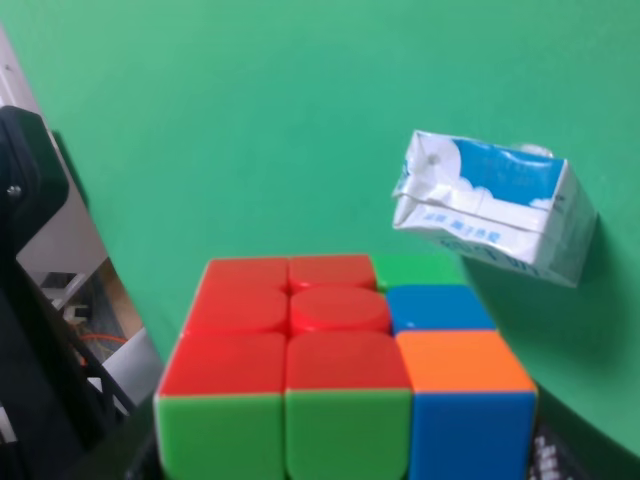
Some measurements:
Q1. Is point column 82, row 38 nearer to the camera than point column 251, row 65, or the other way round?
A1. point column 251, row 65

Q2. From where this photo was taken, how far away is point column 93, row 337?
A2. 121.7 centimeters

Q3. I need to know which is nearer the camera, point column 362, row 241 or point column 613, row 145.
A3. point column 613, row 145

